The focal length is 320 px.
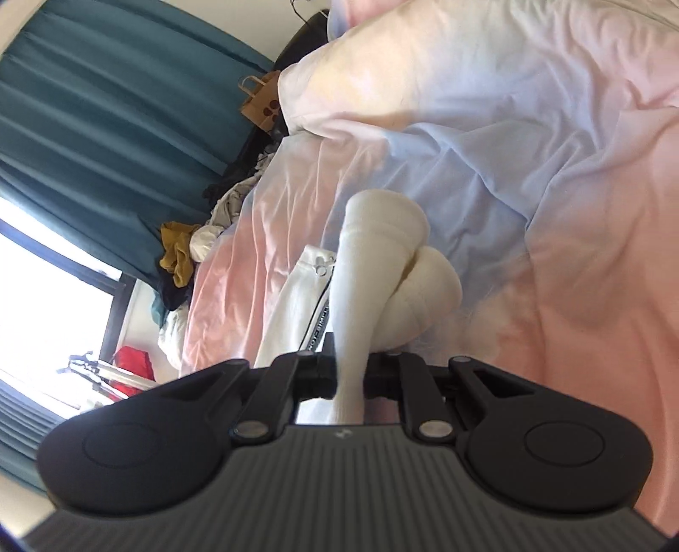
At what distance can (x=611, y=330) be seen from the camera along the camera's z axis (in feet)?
0.383

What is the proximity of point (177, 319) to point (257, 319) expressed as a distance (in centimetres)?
92.9

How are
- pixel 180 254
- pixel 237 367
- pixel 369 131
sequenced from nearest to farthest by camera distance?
1. pixel 237 367
2. pixel 369 131
3. pixel 180 254

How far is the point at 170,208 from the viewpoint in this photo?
54.58 inches

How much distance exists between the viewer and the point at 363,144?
40.1 cm

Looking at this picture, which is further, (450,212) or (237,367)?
(450,212)

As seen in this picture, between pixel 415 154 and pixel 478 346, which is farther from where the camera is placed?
pixel 415 154

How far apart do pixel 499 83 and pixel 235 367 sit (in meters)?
0.285

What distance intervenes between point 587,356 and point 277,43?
1891mm

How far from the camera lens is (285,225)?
17.18 inches

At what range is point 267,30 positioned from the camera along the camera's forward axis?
4.335 feet

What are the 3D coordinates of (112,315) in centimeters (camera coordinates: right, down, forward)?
(-128.0, 28.4, 136.9)

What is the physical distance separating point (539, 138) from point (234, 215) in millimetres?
1038

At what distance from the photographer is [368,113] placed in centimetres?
39.0

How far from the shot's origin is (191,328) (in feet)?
1.783

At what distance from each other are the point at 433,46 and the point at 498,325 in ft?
0.836

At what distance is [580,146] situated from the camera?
6.41 inches

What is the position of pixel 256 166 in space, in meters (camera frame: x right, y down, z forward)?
(-0.430, -0.472, 1.434)

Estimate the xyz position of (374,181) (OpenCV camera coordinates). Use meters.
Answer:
(0.032, -0.093, 0.349)

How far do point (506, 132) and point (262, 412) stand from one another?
0.259 metres

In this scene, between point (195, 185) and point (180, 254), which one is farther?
point (195, 185)

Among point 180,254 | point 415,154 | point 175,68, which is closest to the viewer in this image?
point 415,154

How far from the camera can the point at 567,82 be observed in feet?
0.538
